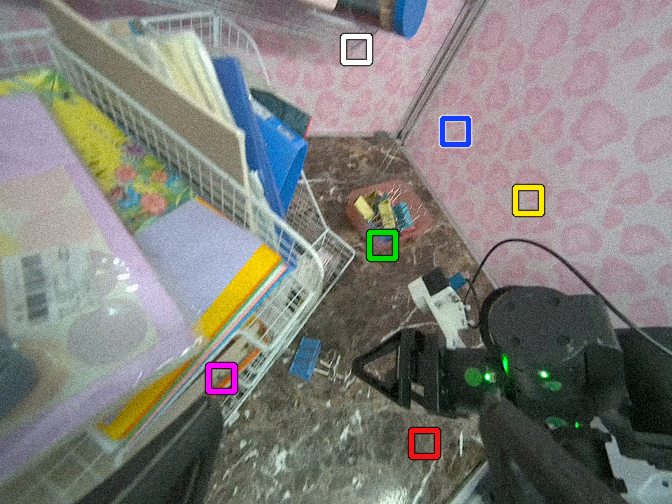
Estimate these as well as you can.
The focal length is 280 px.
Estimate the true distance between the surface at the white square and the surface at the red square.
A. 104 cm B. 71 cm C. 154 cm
B.
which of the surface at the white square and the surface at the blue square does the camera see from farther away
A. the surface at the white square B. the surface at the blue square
B.
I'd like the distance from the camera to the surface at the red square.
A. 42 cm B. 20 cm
A.
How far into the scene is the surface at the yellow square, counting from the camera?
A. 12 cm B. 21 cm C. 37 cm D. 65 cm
D.
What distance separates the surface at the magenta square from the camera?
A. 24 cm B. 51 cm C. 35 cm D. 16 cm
A.
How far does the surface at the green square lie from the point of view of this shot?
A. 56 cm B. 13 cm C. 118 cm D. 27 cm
A.
